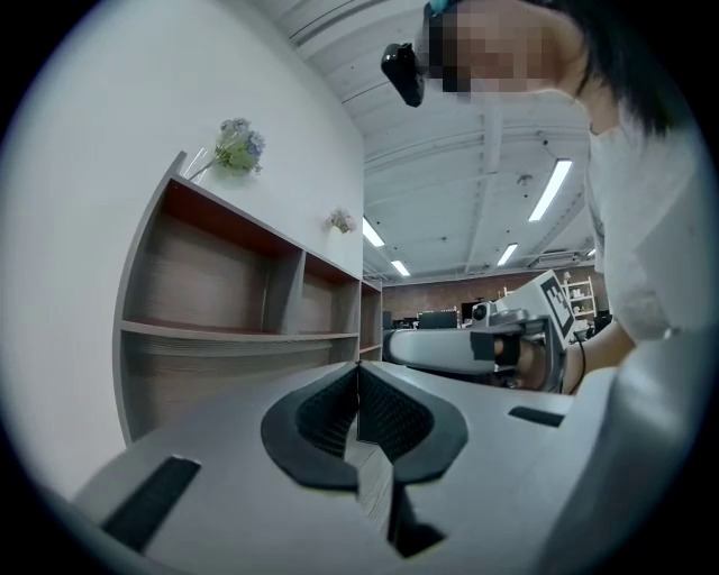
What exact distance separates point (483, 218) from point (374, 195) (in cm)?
174.9

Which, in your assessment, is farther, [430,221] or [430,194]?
[430,221]

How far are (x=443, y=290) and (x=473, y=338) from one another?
506.8 cm

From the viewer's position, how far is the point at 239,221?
0.268 m

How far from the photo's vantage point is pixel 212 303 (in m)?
0.298

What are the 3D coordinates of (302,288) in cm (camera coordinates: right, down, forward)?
(-17.7, 1.6, 55.1)

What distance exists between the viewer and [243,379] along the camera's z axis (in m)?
0.331

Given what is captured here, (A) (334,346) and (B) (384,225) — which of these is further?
(B) (384,225)

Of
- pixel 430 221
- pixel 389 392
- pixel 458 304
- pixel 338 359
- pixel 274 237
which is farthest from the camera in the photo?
pixel 458 304

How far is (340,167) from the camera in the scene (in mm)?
893

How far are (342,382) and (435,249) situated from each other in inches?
161.68

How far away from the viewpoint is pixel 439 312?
2422 millimetres

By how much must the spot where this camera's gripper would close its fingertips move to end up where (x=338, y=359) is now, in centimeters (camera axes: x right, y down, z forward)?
(-7.2, 23.8, 49.5)

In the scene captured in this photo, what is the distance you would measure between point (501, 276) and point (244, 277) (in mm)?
5440

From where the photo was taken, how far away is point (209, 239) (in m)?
0.295

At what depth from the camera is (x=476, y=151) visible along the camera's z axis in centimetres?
130.5

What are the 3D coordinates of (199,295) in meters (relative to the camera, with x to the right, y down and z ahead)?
(-0.321, 0.026, 0.274)

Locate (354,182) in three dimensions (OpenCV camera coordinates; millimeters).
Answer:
(-8, -688, 1051)

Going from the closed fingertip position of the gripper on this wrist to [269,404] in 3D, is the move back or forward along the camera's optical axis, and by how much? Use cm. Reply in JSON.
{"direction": "back", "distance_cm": 5.1}

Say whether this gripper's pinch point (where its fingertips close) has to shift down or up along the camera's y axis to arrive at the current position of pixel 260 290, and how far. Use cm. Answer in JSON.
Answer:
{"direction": "up", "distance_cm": 3.5}

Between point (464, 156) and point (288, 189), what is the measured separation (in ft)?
6.630

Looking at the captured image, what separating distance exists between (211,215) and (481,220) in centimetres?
315.6

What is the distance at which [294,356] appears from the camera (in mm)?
483

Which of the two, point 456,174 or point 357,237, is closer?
point 357,237

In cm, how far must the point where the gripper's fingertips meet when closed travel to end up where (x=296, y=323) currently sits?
28.3

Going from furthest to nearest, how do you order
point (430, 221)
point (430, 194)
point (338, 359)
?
point (430, 221) > point (430, 194) > point (338, 359)

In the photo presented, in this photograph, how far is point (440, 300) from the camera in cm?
451.1
